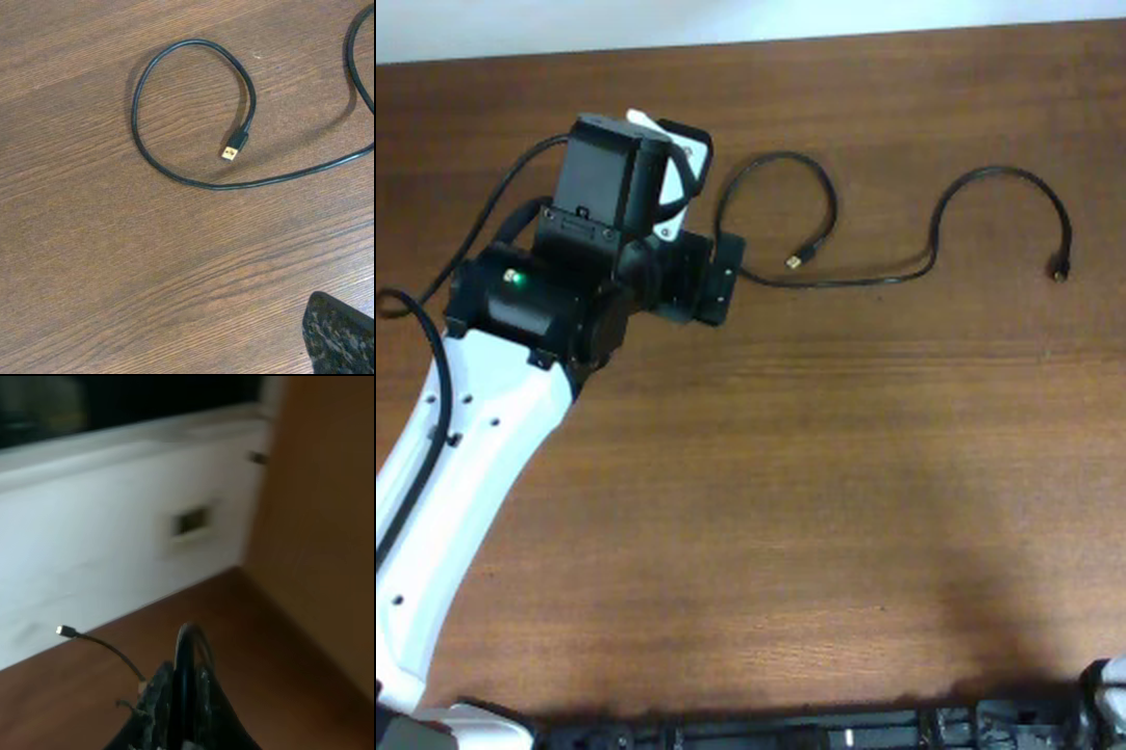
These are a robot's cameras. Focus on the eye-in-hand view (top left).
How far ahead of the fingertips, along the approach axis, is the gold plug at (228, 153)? The gold plug at (228, 153) is 24.5 cm ahead.
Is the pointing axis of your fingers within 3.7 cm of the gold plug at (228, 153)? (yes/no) no
